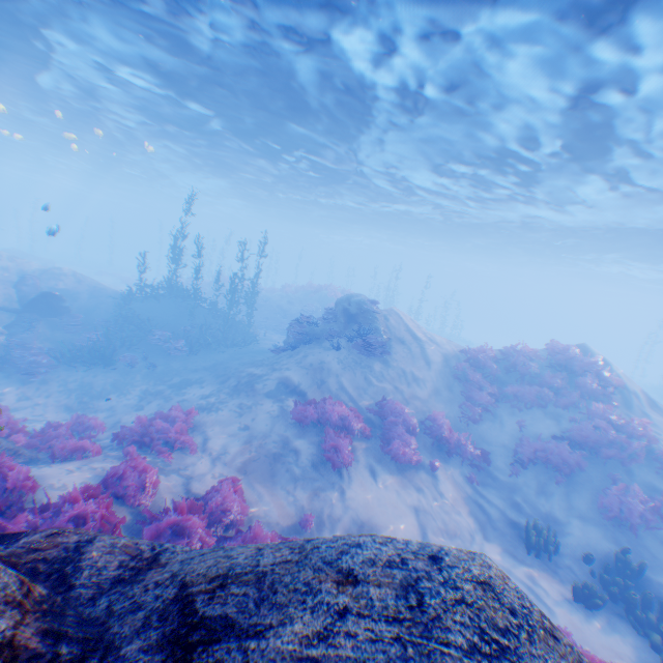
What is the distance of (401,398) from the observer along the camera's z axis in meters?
13.4

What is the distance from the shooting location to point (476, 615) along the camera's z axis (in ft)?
7.89

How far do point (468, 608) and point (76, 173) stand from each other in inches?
2570

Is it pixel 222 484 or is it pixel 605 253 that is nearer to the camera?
pixel 222 484

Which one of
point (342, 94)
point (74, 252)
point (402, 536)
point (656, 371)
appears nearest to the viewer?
point (402, 536)

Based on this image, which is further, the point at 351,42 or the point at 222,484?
the point at 351,42

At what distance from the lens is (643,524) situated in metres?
9.73

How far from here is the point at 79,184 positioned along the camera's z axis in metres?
62.1

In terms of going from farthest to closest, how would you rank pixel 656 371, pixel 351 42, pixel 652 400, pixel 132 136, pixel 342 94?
1. pixel 656 371
2. pixel 132 136
3. pixel 652 400
4. pixel 342 94
5. pixel 351 42

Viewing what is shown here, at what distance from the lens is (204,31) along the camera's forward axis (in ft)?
36.7

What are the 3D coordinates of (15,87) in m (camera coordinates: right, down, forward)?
(-18.75, -14.45, 19.64)

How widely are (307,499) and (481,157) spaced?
17.4 metres

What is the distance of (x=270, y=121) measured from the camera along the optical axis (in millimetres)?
17328

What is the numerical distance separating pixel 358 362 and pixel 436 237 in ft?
109

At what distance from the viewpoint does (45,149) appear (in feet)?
118

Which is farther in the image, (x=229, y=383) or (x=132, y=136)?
(x=132, y=136)

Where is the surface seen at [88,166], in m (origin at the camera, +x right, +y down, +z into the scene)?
(-29.86, -20.31, 40.75)

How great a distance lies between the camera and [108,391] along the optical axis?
14.8 meters

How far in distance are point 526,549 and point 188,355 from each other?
16.9m

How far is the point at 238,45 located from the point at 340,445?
551 inches

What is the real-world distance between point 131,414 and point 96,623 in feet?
40.5

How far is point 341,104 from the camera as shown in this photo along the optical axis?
46.4 ft

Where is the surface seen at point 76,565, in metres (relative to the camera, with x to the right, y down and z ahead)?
(-2.20, 2.01, 2.85)
